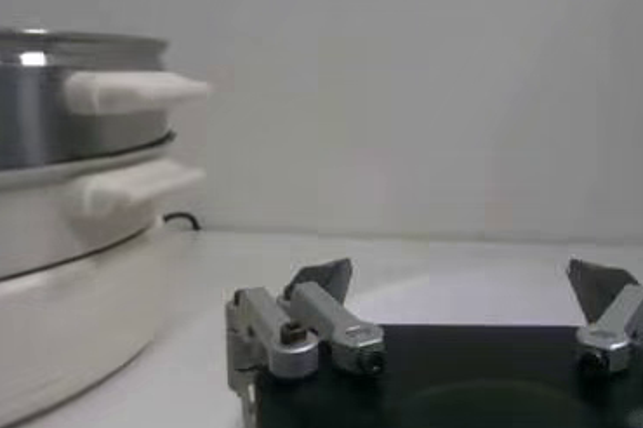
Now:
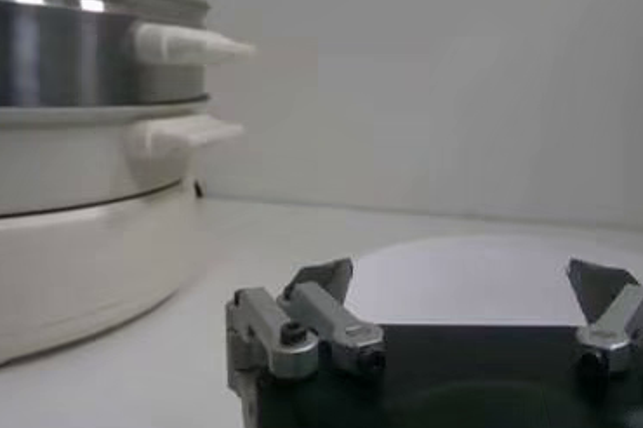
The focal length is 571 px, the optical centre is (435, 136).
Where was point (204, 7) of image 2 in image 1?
[159, 46]
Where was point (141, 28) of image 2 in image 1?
[69, 81]
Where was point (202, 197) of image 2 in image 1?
[196, 229]
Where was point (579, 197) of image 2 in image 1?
[592, 213]
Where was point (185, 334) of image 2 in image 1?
[146, 401]
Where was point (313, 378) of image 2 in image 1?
on the gripper
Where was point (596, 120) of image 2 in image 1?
[606, 131]
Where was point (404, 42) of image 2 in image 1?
[396, 60]
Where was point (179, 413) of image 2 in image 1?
out of view
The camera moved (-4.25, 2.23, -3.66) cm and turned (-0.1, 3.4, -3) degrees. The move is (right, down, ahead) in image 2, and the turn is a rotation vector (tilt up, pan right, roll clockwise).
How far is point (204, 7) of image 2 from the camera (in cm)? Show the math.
Match in image 1: (159, 46)
Lens distortion: small
With the camera's turn undone = (159, 46) rotated by (0.1, -3.4, 3) degrees = (121, 26)
Disparity in x = 121 - 204 = -83 px
Pixels from centre = 121 - 435 = -314 px
Depth = (focal length * move right - pixels from centre * move ahead) / disparity = (571 * (-4.25) - (-314) * (-3.66)) / (-83) = (-2426.75 - 1149.24) / (-83) = -3575.99 / (-83) = 43.1 cm
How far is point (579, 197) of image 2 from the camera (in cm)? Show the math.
Match in image 1: (592, 213)
Lens distortion: small
With the camera's turn undone = (592, 213) rotated by (0.1, -3.4, 3) degrees = (552, 218)
Disparity in x = 552 - 579 = -27 px
Pixels from centre = 552 - 435 = 117 px
Depth = (focal length * move right - pixels from centre * move ahead) / disparity = (571 * (-4.25) - 117 * (-3.66)) / (-27) = (-2426.75 - (-428.22)) / (-27) = -1998.53 / (-27) = 74.0 cm
